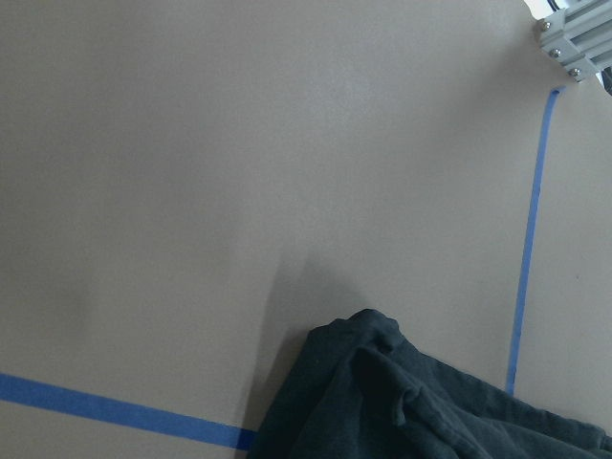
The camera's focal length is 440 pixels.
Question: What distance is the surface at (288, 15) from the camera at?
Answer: 277 millimeters

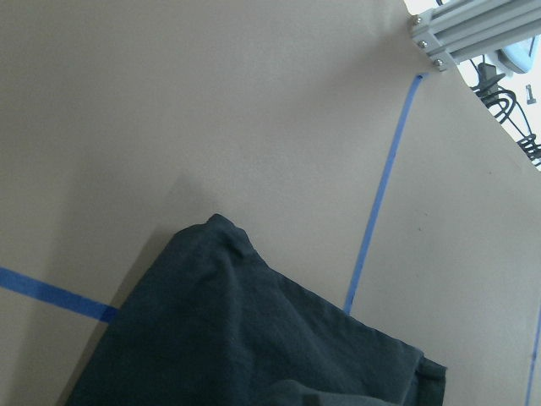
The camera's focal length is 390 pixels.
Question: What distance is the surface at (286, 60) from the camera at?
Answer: 342 millimeters

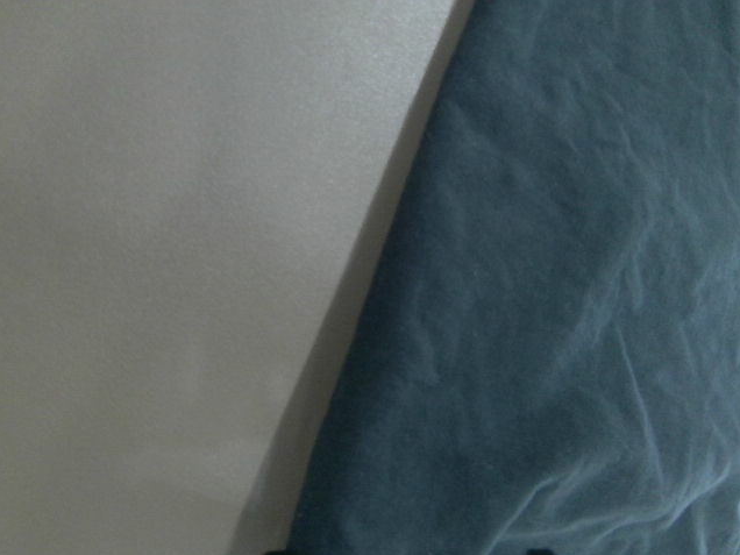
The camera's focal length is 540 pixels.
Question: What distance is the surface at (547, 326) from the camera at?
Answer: 198 millimeters

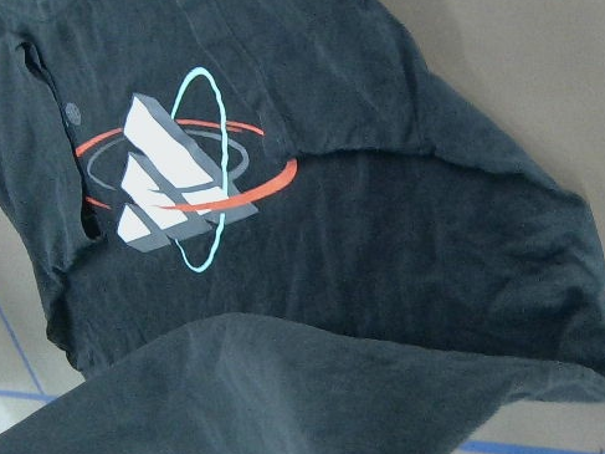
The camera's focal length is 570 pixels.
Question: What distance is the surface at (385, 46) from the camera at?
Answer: 315 millimeters

